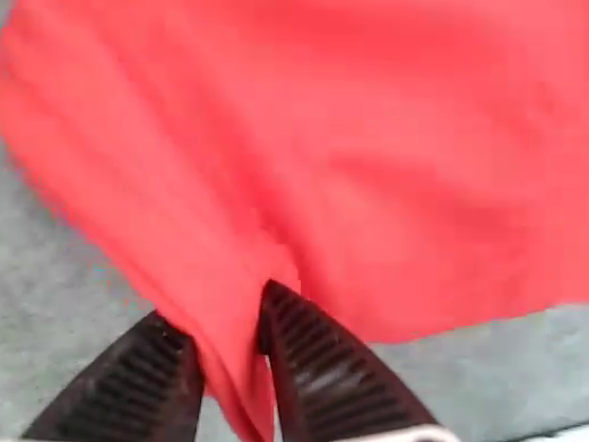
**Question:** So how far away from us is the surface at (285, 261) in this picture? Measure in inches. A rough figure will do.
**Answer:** Depth: 6 inches.

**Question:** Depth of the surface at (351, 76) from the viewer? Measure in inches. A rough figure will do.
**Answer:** It's 6 inches away.

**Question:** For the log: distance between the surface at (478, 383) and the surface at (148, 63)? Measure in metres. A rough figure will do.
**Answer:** Around 0.16 metres, point to point.

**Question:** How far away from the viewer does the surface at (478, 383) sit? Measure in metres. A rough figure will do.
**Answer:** 0.20 metres from the camera.

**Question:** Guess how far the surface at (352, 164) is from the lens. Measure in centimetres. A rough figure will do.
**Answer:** 15 centimetres or so.

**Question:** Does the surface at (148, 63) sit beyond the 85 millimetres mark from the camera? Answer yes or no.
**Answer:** Yes.

